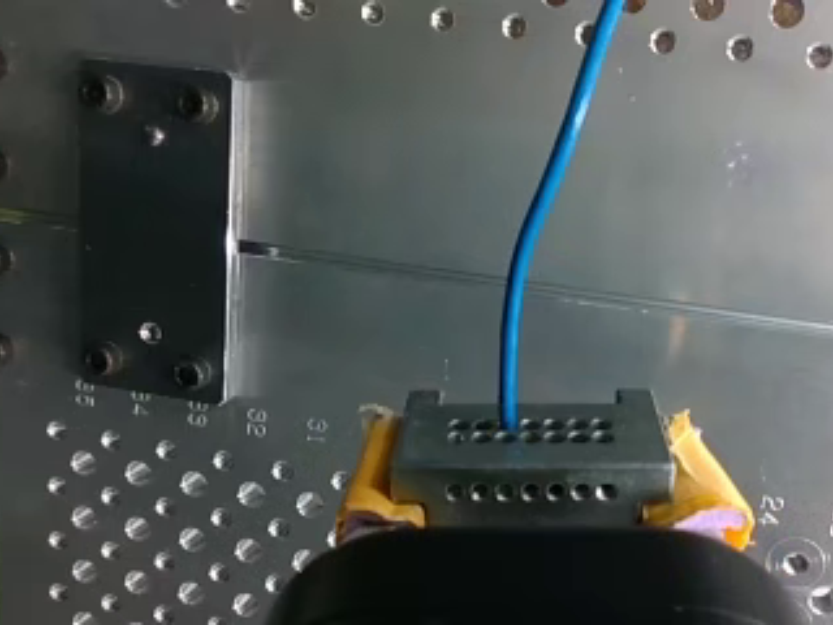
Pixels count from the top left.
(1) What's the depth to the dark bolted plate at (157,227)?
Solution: Looks like 23.7 centimeters.
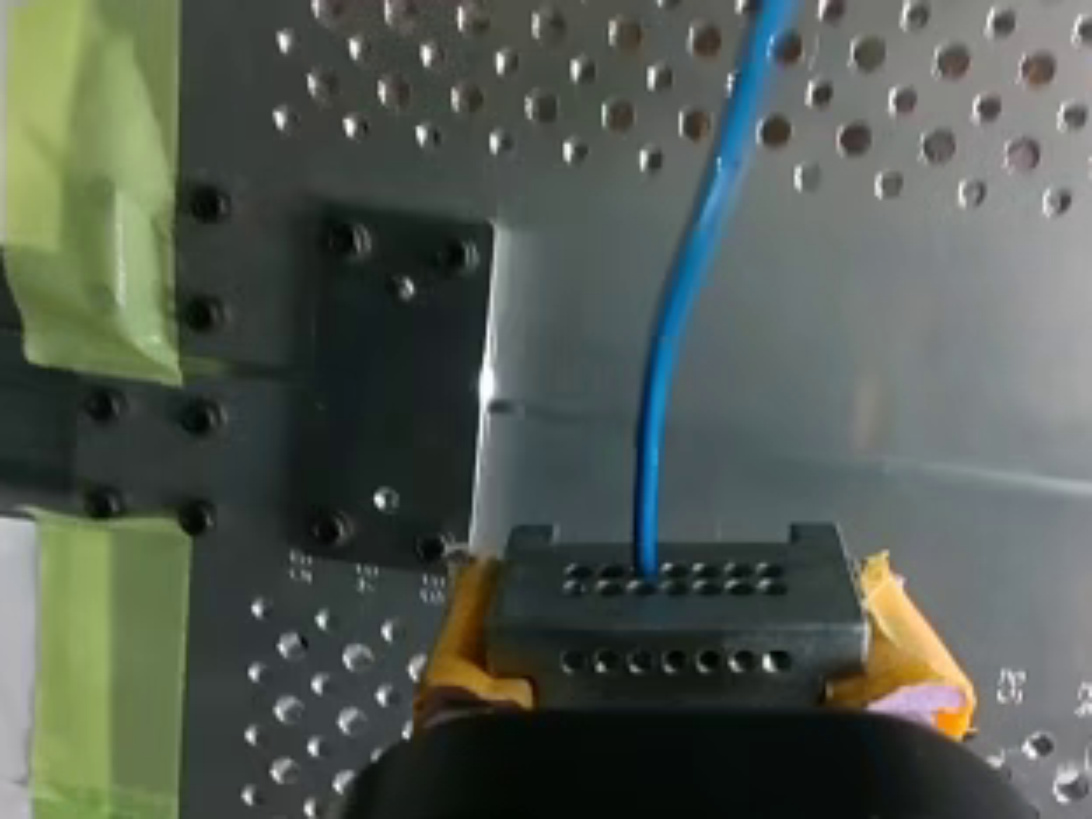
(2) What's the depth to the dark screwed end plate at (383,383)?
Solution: Looks like 28.8 centimeters.
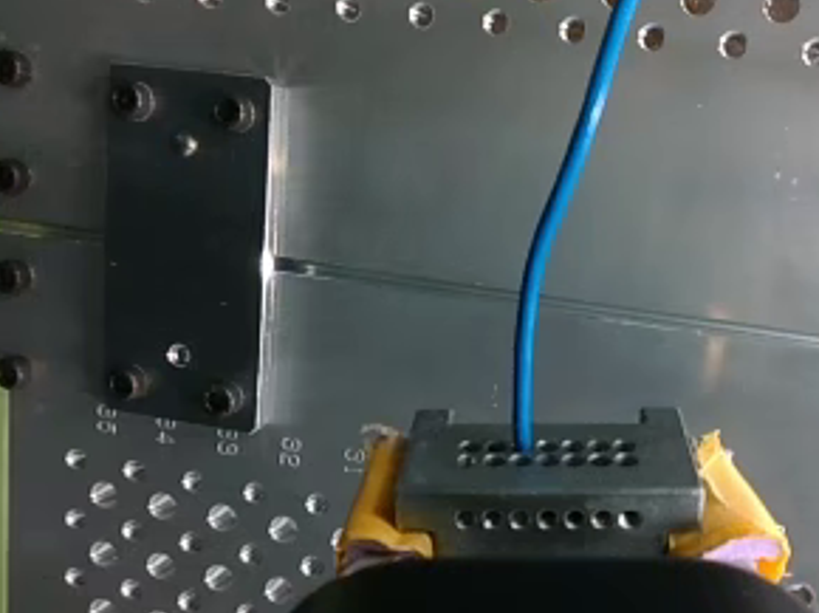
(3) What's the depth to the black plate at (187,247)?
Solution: Looks like 24.2 centimeters.
